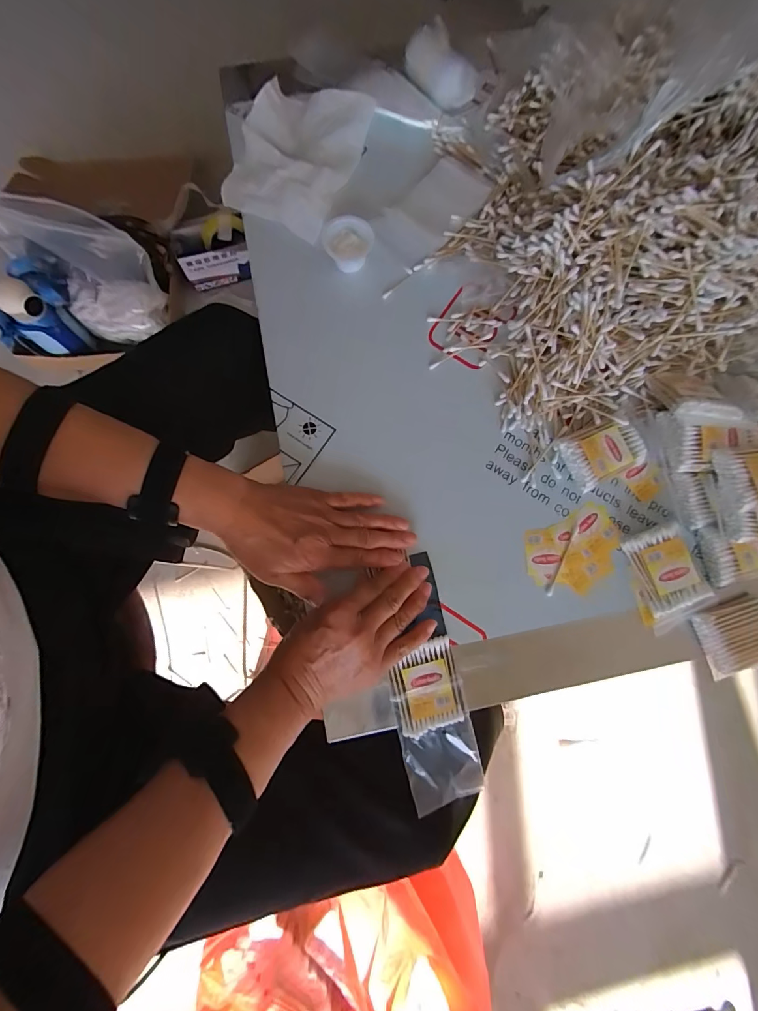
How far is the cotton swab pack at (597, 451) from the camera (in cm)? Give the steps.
Edge pixels: (566, 469), (639, 434)
Real span ≈ 8.0 cm
Span in pixels = √((639 - 566)² + (469 - 434)²) = 81 px
Focal length ≈ 400 px
Distance = focal length × real span / span in pixels = 400 × 8.0 / 81 = 39.5 cm
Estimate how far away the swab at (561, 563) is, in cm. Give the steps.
Edge pixels: (576, 521), (547, 595)
Real span ≈ 7.7 cm
Span in pixels = √((576 - 547)² + (595 - 521)²) = 79 px
Distance = focal length × real span / span in pixels = 400 × 7.7 / 79 = 39.0 cm
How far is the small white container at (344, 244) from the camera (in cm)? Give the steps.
Edge pixels: (347, 215), (347, 273)
Real span ≈ 6.3 cm
Span in pixels = 273 - 215 = 58 px
Distance = focal length × real span / span in pixels = 400 × 6.3 / 58 = 43.4 cm
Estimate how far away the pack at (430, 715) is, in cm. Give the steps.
Edge pixels: (414, 650), (452, 802)
Real span ≈ 14.0 cm
Span in pixels = √((452 - 414)² + (802 - 650)²) = 157 px
Distance = focal length × real span / span in pixels = 400 × 14.0 / 157 = 35.7 cm
